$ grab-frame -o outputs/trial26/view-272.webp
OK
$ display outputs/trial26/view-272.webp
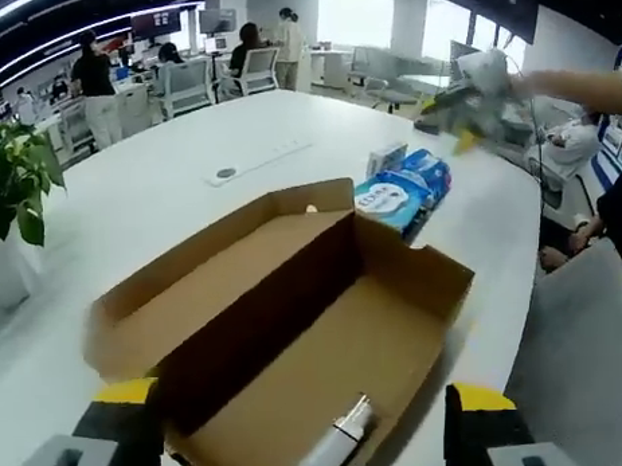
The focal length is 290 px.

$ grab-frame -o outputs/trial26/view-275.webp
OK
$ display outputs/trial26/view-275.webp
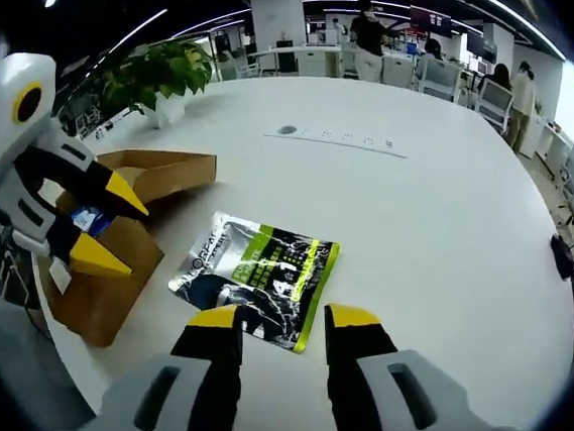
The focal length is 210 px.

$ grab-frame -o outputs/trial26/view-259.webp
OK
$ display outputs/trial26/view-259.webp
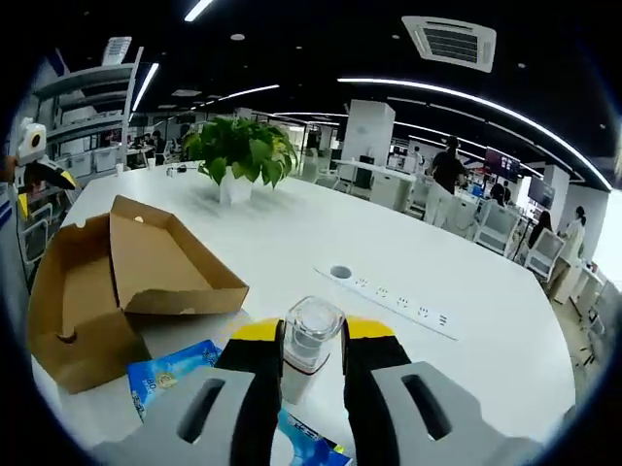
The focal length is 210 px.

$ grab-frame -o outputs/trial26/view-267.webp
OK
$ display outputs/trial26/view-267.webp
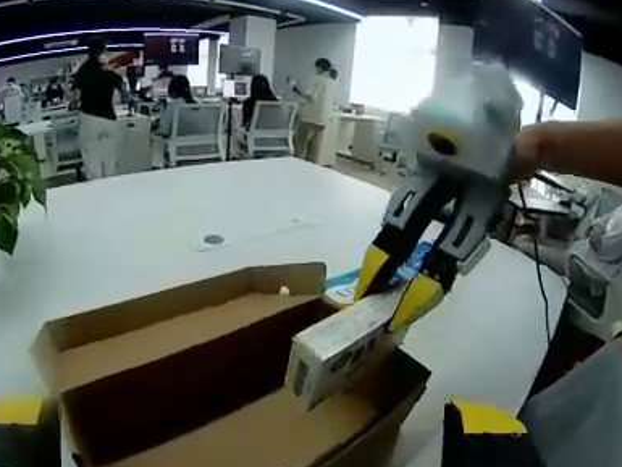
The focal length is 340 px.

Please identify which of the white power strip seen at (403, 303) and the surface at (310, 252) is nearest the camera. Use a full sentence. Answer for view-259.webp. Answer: Between the white power strip seen at (403, 303) and the surface at (310, 252), the one closer to the camera is the white power strip seen at (403, 303).
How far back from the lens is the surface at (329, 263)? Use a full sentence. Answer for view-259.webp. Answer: In camera coordinates, the surface at (329, 263) has a depth of 400 mm.
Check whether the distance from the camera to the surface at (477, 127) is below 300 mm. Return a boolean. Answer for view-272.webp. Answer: false
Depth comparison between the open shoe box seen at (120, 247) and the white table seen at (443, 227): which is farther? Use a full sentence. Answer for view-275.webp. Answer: Of the two, the open shoe box seen at (120, 247) and the white table seen at (443, 227), the farther is the white table.
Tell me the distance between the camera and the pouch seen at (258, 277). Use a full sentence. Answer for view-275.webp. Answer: The depth of the pouch seen at (258, 277) is 212 mm.
